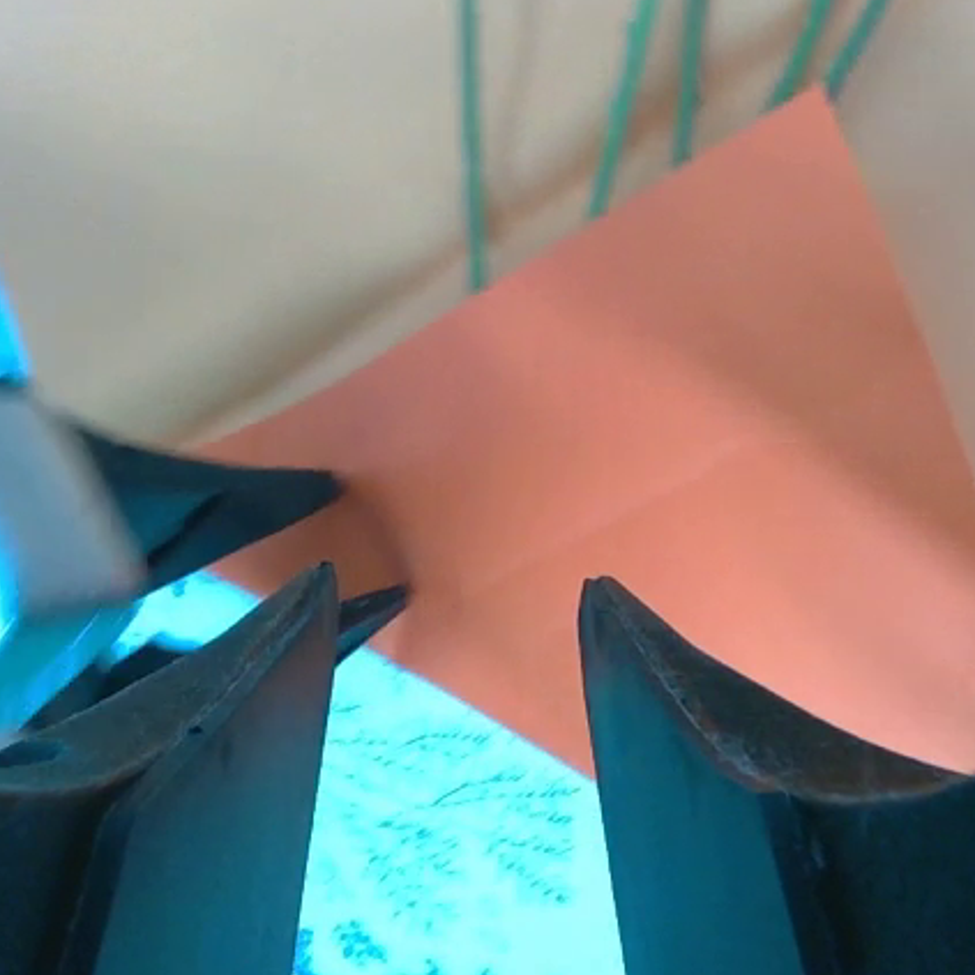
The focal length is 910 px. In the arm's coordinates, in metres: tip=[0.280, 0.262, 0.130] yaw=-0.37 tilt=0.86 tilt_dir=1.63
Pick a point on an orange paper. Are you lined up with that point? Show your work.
Orange paper: pixel (688, 409)
Where the gripper would land if lowered vertically: (641, 507)
Offset right in the image ~ 0.012 m
Offset up in the image ~ 0.027 m
Image right, in the arm's axes = (cos(yaw), sin(yaw)) = (cos(-0.37), sin(-0.37)) = (0.932, -0.362)
Image up, in the arm's axes = (-sin(yaw), cos(yaw)) = (0.362, 0.932)
Move = offset right * image right + offset up * image up = 0.012 * (0.932, -0.362) + 0.027 * (0.362, 0.932) = (0.021, 0.021) m
Target = tip + move = (0.280, 0.262) + (0.021, 0.021) = (0.301, 0.283) m
Distance to move = sqrt(0.021**2 + 0.021**2) = 0.030 m
Lined up (within 0.02 m)? 0.030 >= 0.02, so no
